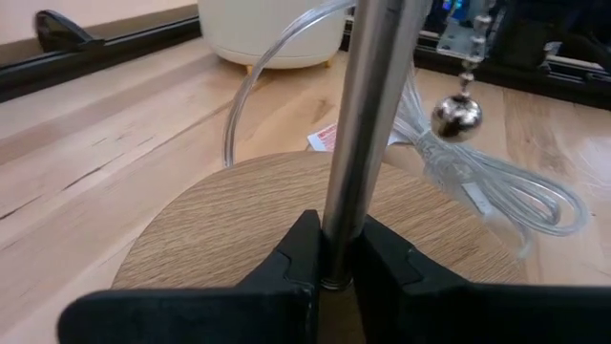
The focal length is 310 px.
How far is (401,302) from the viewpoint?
61mm

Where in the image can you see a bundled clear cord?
(496,182)

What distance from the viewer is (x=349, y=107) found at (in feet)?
0.209

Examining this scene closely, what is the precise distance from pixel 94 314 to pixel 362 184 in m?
0.055

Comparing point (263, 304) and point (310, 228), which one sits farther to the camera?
point (310, 228)

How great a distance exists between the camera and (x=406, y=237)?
4.58 inches

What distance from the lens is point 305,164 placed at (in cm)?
14.4

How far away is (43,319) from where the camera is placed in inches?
5.84

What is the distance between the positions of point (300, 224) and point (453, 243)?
6.4cm

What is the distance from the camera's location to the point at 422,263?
0.069m

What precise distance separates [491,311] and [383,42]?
0.144 feet

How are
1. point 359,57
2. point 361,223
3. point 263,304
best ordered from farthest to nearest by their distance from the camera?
point 361,223, point 359,57, point 263,304

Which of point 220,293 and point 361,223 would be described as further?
point 361,223

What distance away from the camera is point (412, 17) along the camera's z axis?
0.168 ft

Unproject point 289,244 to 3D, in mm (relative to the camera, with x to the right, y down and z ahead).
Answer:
(-5, 18, 79)

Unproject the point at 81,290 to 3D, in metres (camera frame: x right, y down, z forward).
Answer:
(-0.119, 0.061, 0.160)

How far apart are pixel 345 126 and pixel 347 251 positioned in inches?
1.55

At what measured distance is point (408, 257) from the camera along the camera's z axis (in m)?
0.072

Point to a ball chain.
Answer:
(456, 114)
